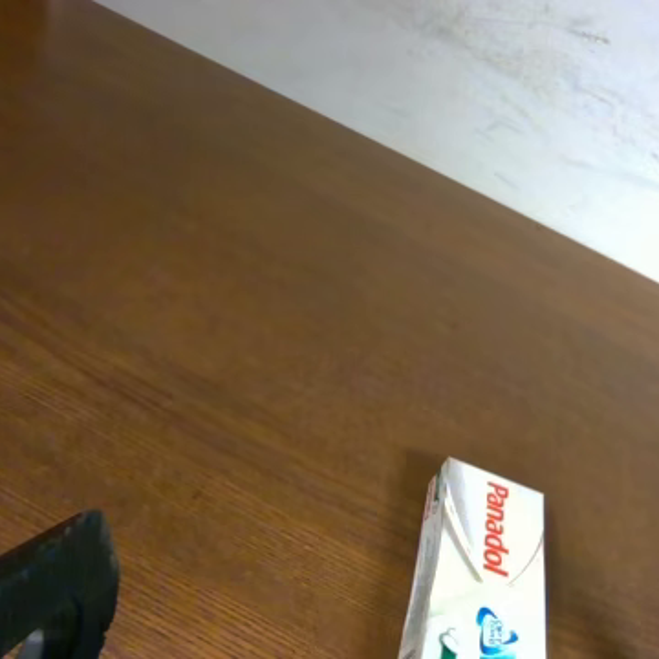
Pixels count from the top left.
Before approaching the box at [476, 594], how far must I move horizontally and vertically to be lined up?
0.027 m to the right; 0.123 m down
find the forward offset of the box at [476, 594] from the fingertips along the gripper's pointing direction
0.093 m
